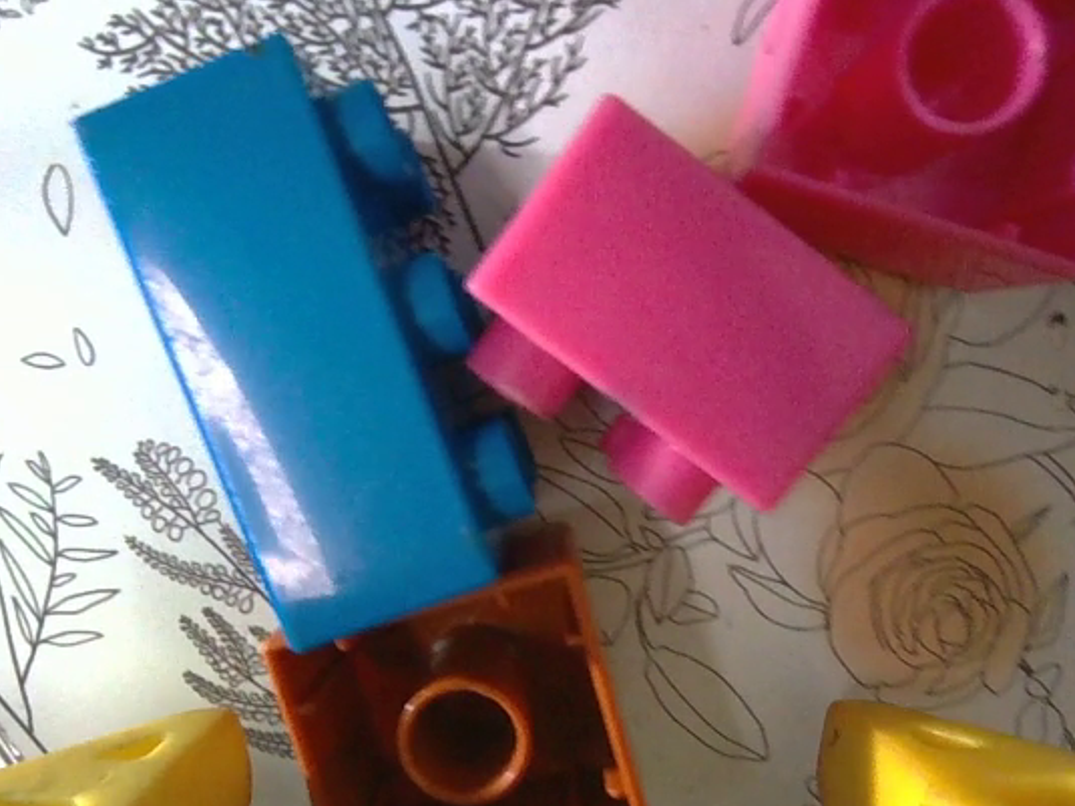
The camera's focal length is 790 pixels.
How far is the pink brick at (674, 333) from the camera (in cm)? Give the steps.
Real size ≈ 3.1 cm
Endpoints: (517, 213), (822, 446)
Size in pixels = √((822 - 517)² + (446 - 213)²) = 384 px
Depth = focal length × real size / size in pixels = 790 × 3.1 / 384 = 6.4 cm
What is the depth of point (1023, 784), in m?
0.071
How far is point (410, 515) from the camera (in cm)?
6.5
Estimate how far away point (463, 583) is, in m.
0.066
